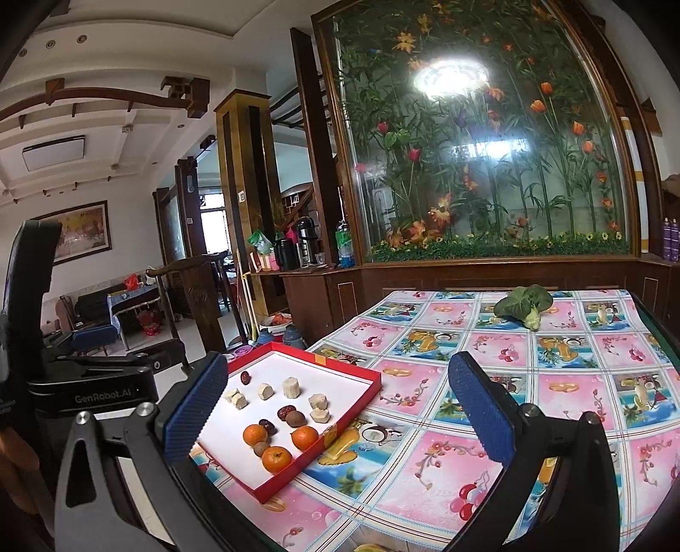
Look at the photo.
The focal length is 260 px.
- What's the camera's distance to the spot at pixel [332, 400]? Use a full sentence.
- The z-distance from the camera to the spot at pixel [332, 400] is 0.37 m.
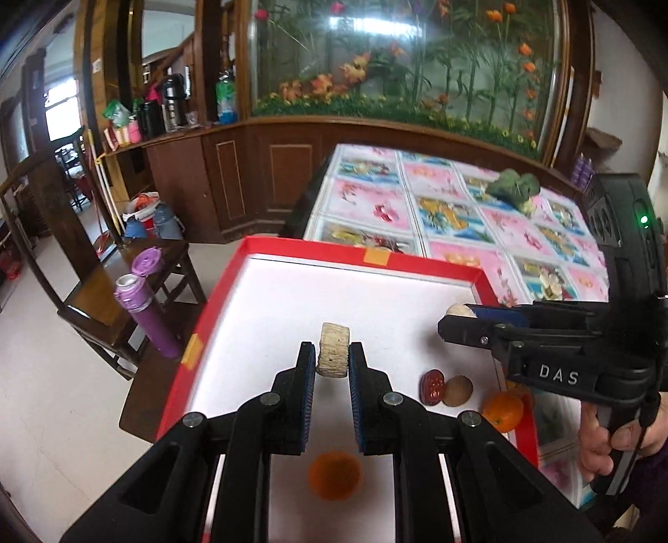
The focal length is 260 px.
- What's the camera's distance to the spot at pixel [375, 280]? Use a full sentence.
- The z-distance from the camera to the spot at pixel [375, 280] is 0.26 m.
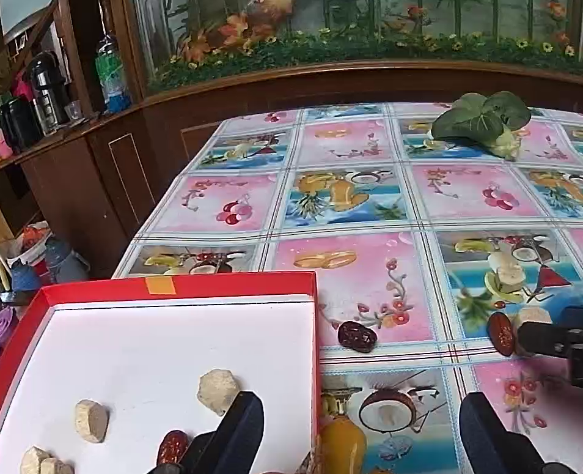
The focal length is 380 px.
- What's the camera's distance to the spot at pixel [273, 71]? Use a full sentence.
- The z-distance from the camera to the spot at pixel [273, 71] is 1.24 m.
